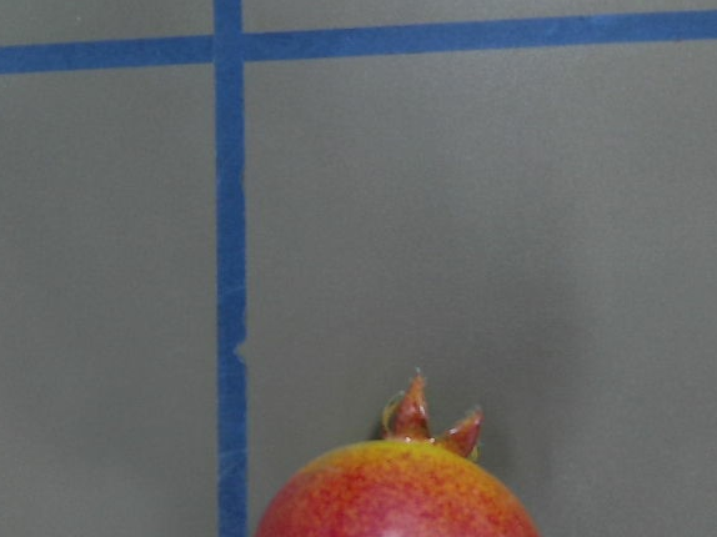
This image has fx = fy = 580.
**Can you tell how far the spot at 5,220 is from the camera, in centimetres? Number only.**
20

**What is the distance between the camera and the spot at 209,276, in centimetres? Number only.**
20

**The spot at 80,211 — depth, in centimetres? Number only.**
20

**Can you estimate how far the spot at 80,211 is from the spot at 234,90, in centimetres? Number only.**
7

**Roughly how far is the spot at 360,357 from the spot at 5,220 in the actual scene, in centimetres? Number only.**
13

